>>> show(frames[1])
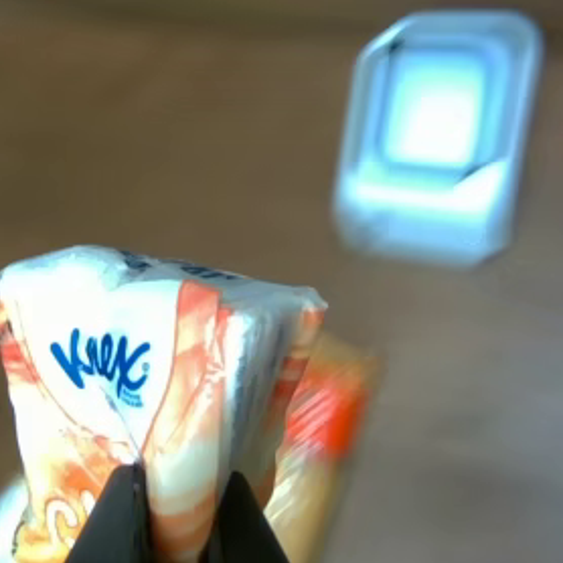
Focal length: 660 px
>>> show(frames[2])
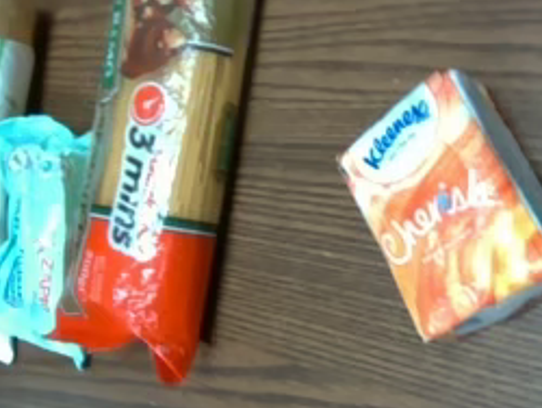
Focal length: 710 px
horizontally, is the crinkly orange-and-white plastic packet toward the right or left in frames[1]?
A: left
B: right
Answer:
A: left
